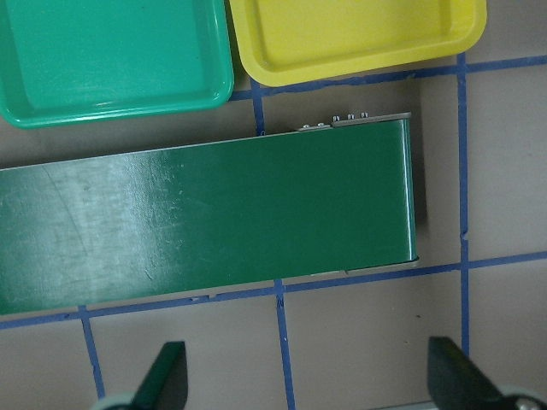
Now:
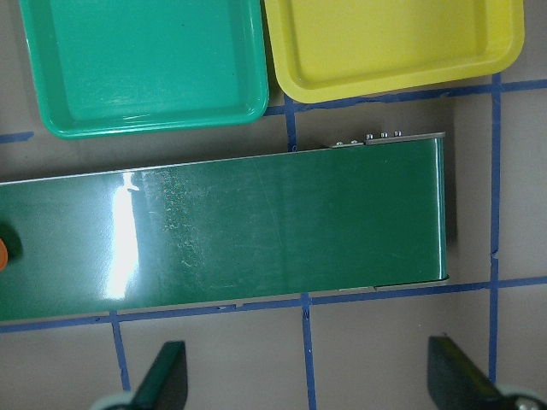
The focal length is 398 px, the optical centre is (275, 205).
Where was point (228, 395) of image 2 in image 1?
[204, 388]
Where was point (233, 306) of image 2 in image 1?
[206, 297]
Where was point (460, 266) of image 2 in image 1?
[430, 248]
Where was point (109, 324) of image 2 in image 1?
[79, 320]
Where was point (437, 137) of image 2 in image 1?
[403, 117]
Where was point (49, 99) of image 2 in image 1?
[4, 87]
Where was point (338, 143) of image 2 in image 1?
[305, 126]
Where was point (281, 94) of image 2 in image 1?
[247, 78]
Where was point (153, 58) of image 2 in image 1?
[113, 43]
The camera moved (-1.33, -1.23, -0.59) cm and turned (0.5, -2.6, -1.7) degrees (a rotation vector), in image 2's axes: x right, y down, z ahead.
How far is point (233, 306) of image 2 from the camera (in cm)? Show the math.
Same point in image 1: (206, 297)
Lens distortion: small
With the camera's turn undone = (206, 297) rotated by (-0.5, 2.6, 1.7) degrees = (222, 298)
Parallax in x = 222 − 233 = -11 px
Pixels from centre = 222 − 275 = -53 px
Depth = (focal length × move right − pixels from centre × move ahead) ÷ parallax = (398 × (-1.33) − (-53) × (-0.59)) ÷ (-11) = (-529.34 − 31.27) ÷ (-11) = -560.61 ÷ (-11) = 51.0 cm
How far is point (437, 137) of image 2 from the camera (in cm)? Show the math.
Same point in image 1: (403, 117)
Lens distortion: small
With the camera's turn undone = (403, 117) rotated by (-0.5, 2.6, 1.7) degrees = (426, 123)
Parallax in y = 123 − 137 = -14 px
Pixels from centre = 123 − 205 = -82 px
Depth = (focal length × move down − pixels from centre × move ahead) ÷ parallax = (398 × (-1.23) − (-82) × (-0.59)) ÷ (-14) = (-489.54 − 48.38) ÷ (-14) = -537.92 ÷ (-14) = 38.4 cm
